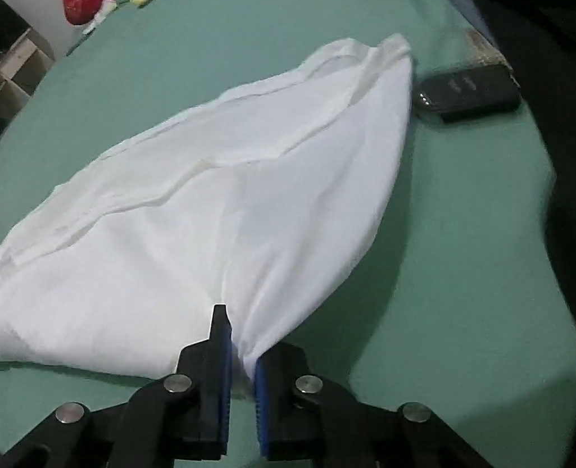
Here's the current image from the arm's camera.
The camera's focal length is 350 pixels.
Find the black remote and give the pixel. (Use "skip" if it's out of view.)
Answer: (467, 93)
